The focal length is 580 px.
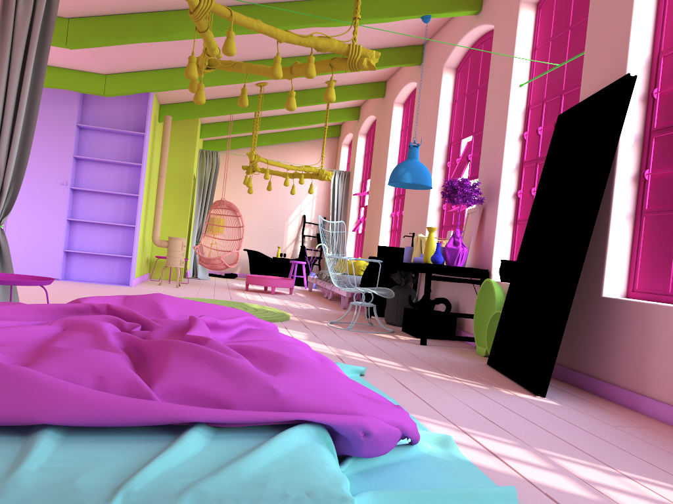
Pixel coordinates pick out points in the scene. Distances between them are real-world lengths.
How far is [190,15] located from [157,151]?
21.8ft

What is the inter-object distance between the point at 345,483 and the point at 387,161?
9023 millimetres

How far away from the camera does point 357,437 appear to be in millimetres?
1983

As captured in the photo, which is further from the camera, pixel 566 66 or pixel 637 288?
pixel 566 66

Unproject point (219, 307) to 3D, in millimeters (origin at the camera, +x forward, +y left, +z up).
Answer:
(3177, 640, -266)

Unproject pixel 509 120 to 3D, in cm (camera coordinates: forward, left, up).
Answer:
(595, -176, 141)

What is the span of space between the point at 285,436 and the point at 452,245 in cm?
460

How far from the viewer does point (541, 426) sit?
122 inches

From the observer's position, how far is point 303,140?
48.3 feet

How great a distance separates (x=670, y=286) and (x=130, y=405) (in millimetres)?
3597

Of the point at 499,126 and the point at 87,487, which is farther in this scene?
the point at 499,126

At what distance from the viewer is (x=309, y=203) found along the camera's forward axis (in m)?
14.9

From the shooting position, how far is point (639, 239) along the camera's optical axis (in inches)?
165

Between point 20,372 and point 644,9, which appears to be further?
point 644,9

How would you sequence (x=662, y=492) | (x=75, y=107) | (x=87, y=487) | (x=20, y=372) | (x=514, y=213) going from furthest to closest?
(x=75, y=107)
(x=514, y=213)
(x=662, y=492)
(x=20, y=372)
(x=87, y=487)

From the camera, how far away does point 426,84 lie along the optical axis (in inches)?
336

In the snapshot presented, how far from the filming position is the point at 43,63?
4386mm

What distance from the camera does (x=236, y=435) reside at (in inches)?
69.2

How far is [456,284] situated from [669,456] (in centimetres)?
403

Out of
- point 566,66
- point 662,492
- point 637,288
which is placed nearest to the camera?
point 662,492

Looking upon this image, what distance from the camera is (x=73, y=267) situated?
8.90 metres

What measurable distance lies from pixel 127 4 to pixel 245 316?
448cm

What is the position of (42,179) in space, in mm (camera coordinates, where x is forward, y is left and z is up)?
(8544, 4312, 1163)
